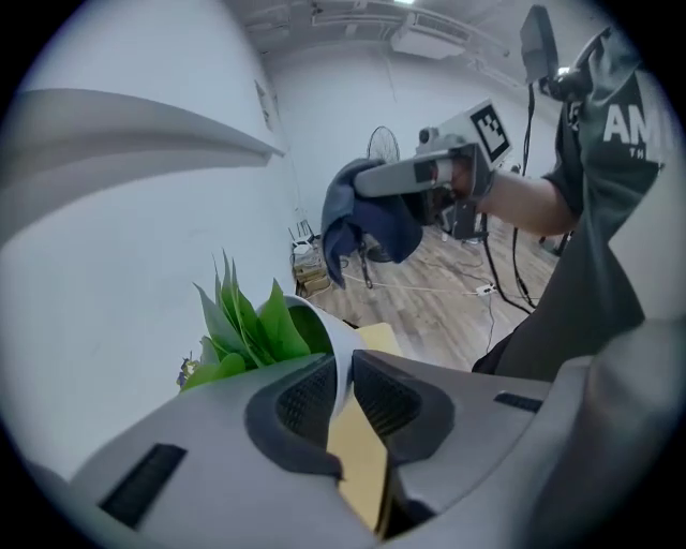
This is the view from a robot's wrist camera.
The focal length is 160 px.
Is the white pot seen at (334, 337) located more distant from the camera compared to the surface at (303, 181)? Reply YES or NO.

NO

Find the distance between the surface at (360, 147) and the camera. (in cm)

195.8 cm

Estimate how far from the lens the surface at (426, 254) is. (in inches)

71.9 in

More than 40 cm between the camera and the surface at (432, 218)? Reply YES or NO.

NO

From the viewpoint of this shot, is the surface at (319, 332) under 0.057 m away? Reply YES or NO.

NO

